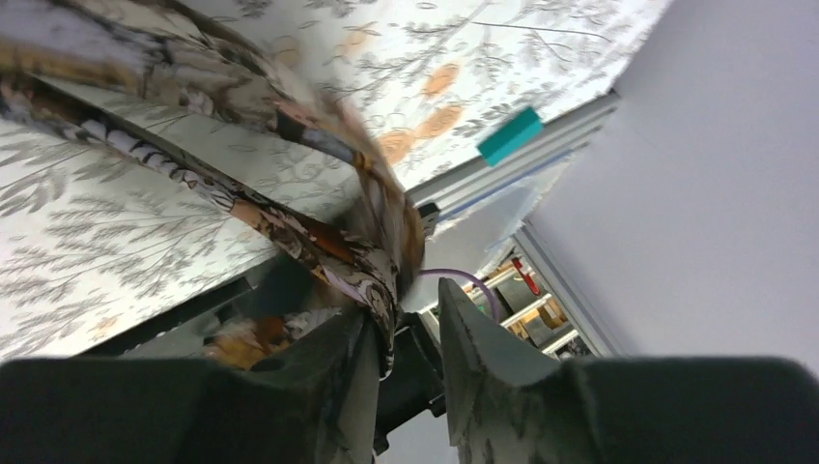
Q1. On which side, left or right, of the fingers is the fabric seen at (143,48)?
A1. Left.

Q2. tcp to the fabric seen at (143,48) along the approach axis, how far
In inches, please.
A2. 1.1 inches.

